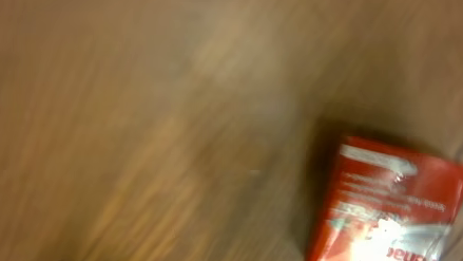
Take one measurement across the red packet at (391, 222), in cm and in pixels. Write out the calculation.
Physical size ~ 6.9 cm
Endpoints: (325, 204), (445, 238)
Size in pixels = sqrt((445 - 325)**2 + (238 - 204)**2) = 125 px
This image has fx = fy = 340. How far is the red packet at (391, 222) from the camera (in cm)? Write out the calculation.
Depth = focal length * physical size / size in pixels = 340 * 6.9 / 125 = 18.8 cm
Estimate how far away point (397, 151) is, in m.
0.185
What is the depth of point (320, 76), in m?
0.211
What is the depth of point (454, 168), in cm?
18.2
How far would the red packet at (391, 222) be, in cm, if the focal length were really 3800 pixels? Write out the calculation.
Depth = focal length * physical size / size in pixels = 3800 * 6.9 / 125 = 209.8 cm
